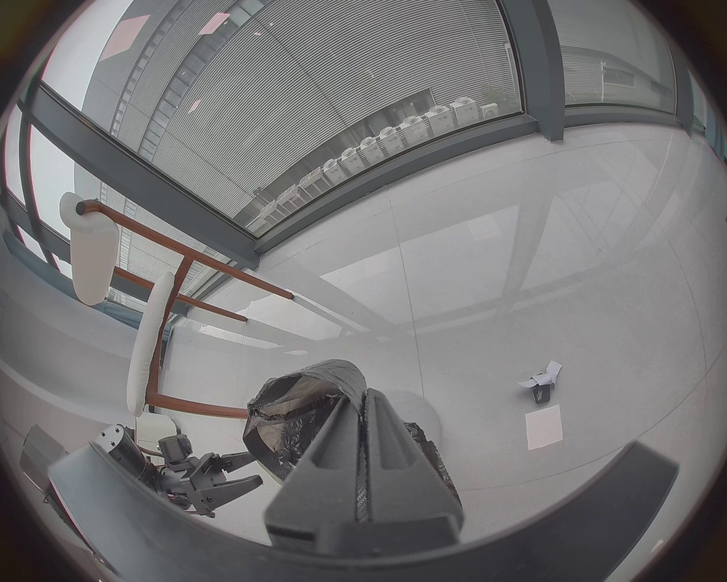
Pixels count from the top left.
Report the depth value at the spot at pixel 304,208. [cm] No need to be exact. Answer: about 78 centimetres
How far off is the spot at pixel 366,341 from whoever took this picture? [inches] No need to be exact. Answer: about 19 inches
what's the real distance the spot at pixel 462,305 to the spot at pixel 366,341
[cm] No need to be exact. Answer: about 24 centimetres
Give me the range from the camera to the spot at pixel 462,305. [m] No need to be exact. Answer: about 0.39 metres
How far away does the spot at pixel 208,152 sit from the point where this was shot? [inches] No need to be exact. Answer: about 19 inches
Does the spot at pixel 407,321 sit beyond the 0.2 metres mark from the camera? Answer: yes
